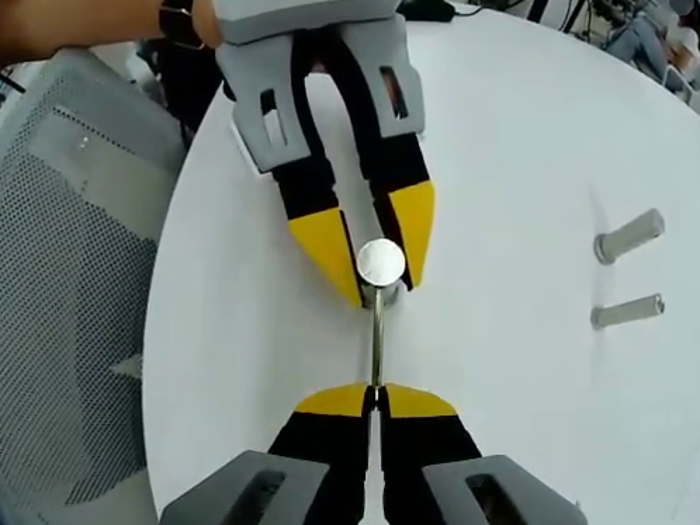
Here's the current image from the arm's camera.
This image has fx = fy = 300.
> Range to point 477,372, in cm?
16.0 centimeters
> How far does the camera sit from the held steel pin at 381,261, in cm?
11.7 centimeters
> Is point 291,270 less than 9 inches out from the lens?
Yes
